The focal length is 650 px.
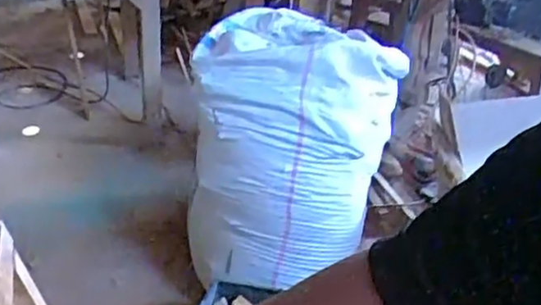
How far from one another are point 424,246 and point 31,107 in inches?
91.79

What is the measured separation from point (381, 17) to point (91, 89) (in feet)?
3.94

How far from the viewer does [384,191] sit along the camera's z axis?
2096 mm

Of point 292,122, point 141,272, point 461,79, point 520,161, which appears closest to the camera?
point 520,161

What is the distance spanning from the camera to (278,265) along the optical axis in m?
1.52

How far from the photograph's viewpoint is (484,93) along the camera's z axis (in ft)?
8.35

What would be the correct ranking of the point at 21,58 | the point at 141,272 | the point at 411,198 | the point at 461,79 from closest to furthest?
the point at 141,272 < the point at 411,198 < the point at 461,79 < the point at 21,58

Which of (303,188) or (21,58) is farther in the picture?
(21,58)

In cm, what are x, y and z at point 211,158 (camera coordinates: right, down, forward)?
(-13.0, 1.3, 143.5)

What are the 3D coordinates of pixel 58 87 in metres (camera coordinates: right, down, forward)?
(-0.817, -0.252, 2.530)

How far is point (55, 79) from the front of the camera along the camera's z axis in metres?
2.60

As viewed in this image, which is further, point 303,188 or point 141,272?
point 141,272

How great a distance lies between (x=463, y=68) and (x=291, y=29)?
1075 millimetres

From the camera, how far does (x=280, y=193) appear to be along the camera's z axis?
1451 mm

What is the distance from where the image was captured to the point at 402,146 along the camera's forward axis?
2.18 metres

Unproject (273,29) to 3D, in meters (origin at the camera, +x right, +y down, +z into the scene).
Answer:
(0.007, -0.287, 1.510)

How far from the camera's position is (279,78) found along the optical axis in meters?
1.37

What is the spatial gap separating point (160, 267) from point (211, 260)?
35.8cm

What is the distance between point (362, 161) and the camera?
146.3 centimetres

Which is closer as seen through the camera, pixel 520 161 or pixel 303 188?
pixel 520 161

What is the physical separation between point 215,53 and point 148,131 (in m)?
0.93

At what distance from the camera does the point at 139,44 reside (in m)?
2.85

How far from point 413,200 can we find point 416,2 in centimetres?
62.1
